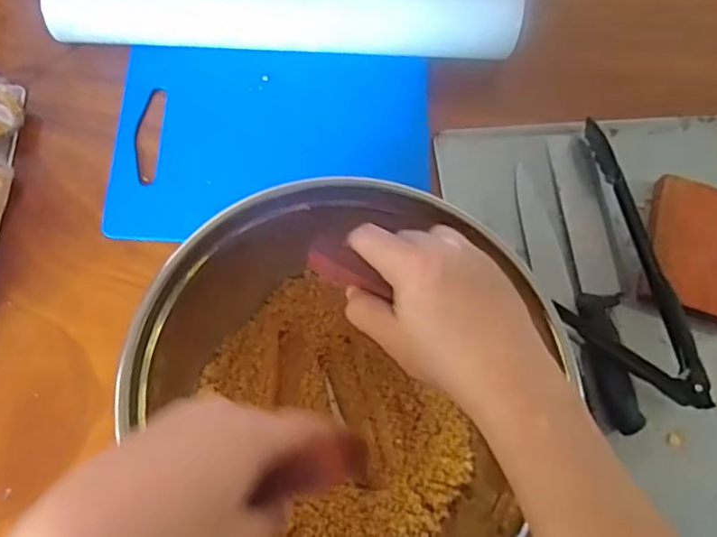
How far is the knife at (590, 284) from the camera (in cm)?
56.8
